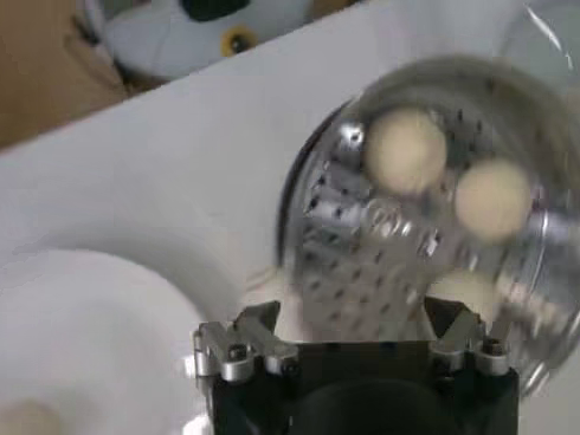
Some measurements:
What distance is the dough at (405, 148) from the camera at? The dough at (405, 148) is at a depth of 32.3 cm.
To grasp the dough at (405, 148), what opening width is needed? Side to side, the width of the dough at (405, 148) is about 7.0 cm.
